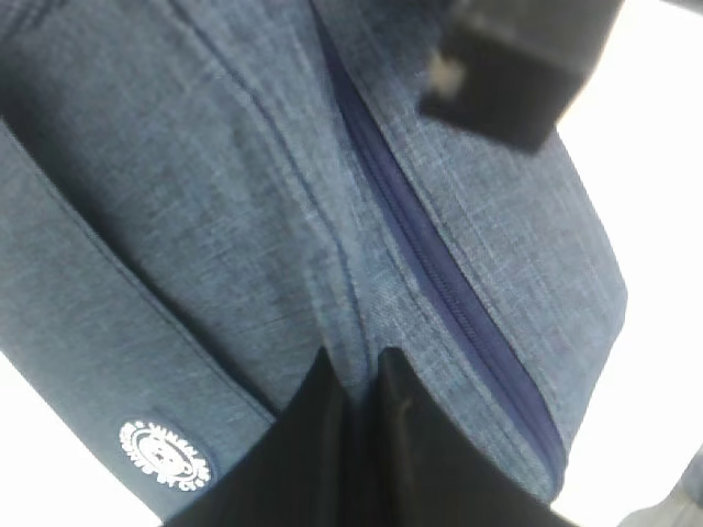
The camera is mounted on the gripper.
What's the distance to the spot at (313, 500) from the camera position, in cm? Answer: 6.7 centimeters.
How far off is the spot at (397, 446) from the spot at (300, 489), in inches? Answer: 0.7 inches.
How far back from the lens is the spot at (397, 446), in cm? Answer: 8.2 centimeters.
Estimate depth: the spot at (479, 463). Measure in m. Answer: 0.075 meters.
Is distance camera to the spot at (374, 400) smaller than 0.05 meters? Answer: No.
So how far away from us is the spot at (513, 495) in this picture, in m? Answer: 0.068 meters.
